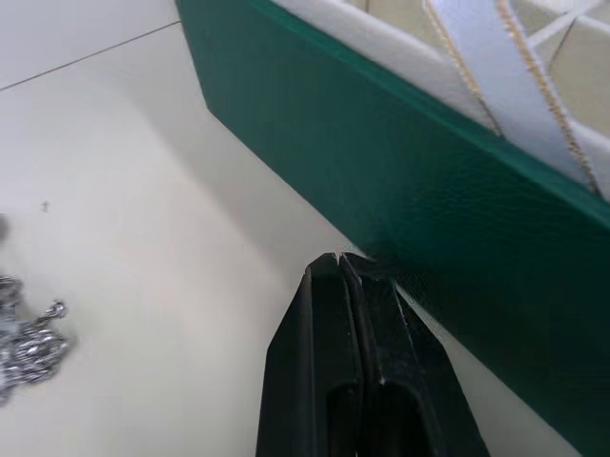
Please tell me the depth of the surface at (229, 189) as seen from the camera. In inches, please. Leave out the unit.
5.0
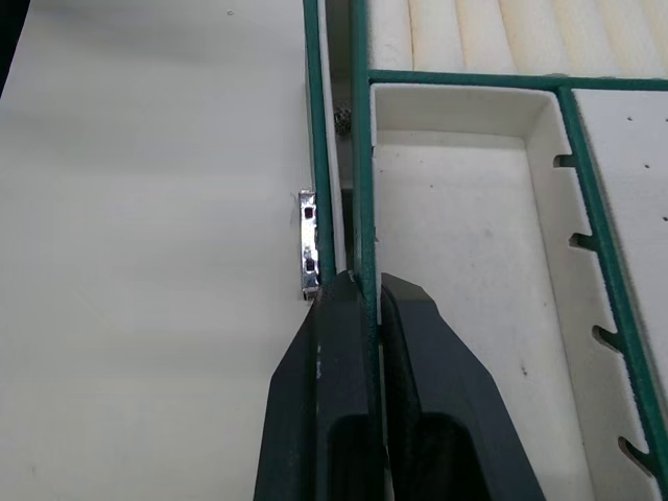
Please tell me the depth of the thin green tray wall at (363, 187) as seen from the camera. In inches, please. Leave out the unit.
3.8
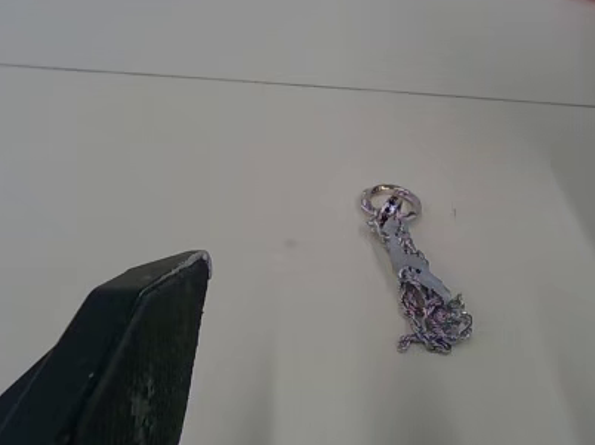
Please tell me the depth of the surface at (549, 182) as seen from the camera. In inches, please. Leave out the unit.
8.4
